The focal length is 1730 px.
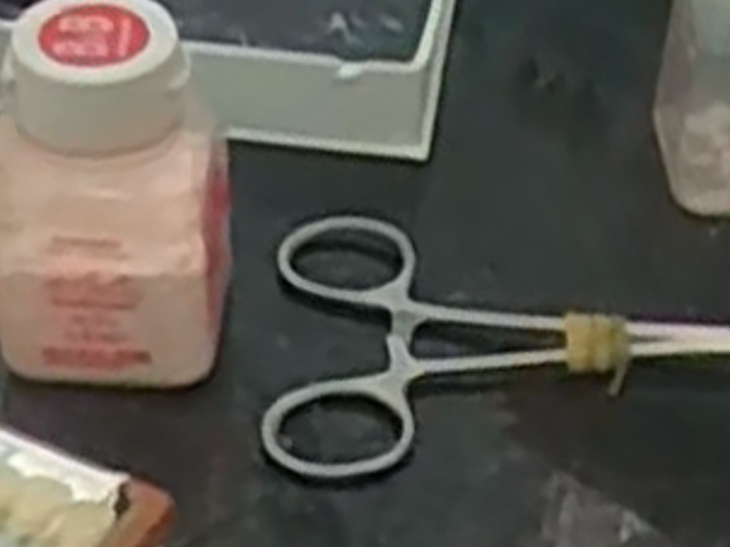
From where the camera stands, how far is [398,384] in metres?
0.344

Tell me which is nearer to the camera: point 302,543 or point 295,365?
point 302,543

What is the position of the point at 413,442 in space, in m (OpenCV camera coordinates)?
(0.009, 0.033, 0.335)

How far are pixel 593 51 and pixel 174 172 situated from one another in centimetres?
22.3

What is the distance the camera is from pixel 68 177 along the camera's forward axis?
317mm

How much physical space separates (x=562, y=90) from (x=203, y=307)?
0.749 ft

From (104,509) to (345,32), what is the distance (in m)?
0.144

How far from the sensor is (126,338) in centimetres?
33.2

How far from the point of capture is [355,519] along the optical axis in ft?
1.060

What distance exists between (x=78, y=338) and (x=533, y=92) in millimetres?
240

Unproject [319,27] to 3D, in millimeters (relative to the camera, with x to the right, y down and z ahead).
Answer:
(-10, -55, 393)

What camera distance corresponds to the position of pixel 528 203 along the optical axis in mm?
555

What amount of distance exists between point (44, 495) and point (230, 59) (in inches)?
4.94

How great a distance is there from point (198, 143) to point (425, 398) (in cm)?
6.9

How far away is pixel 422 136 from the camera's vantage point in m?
0.398

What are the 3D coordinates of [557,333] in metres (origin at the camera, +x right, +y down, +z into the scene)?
(0.039, 0.012, 0.352)

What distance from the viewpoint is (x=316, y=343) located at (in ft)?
1.162

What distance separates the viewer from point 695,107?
1.237 ft

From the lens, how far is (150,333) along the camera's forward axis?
332 mm
